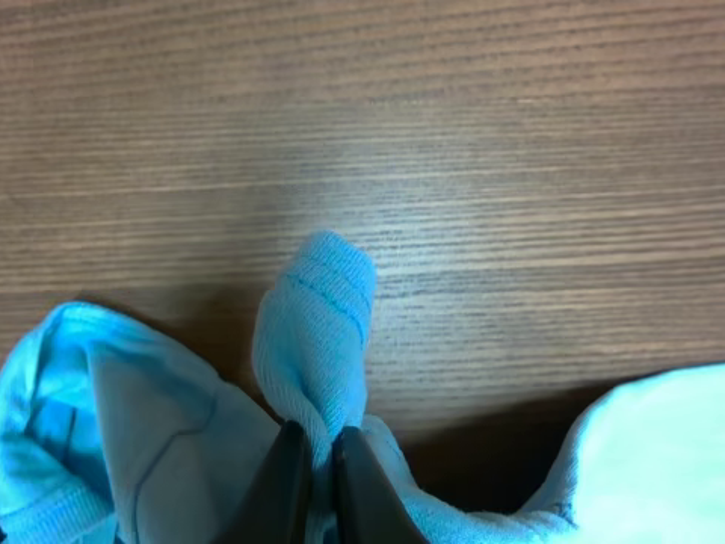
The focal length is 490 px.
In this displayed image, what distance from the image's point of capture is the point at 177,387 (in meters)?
0.191

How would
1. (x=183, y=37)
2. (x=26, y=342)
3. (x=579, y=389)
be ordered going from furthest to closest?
(x=579, y=389) → (x=183, y=37) → (x=26, y=342)

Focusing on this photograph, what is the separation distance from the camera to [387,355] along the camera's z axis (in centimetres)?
22.4

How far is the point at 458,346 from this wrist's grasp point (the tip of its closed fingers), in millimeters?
144

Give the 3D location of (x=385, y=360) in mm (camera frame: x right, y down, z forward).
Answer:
(10, 40, 224)

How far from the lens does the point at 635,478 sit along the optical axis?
230mm

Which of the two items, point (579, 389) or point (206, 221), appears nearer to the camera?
point (206, 221)

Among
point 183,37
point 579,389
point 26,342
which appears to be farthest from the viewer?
point 579,389

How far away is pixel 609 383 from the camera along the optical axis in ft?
0.783

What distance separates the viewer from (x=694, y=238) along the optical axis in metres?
0.247

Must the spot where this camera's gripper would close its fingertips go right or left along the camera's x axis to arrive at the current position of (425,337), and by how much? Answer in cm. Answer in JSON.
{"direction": "right", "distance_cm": 3.6}

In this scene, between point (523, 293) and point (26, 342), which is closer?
point (26, 342)

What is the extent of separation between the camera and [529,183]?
236 millimetres

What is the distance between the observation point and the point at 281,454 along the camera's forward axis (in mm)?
77

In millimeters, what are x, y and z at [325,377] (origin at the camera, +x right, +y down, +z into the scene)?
(-8, 21, 97)

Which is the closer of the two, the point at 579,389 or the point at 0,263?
the point at 0,263

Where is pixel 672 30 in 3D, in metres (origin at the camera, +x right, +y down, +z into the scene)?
(0.150, -0.117, 0.248)

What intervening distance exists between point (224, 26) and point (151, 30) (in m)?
0.033

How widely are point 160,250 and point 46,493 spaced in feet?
0.347

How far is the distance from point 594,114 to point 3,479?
0.980 feet

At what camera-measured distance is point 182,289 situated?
0.212m

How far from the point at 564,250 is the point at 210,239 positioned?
0.536ft

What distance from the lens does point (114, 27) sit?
21.1cm

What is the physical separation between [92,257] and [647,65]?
0.275 meters

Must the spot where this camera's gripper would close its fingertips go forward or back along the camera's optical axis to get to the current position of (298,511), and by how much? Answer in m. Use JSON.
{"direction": "back", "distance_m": 0.030}

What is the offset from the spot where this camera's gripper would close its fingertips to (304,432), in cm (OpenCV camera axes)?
(-0.2, -0.5, -0.8)

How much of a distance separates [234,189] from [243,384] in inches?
3.42
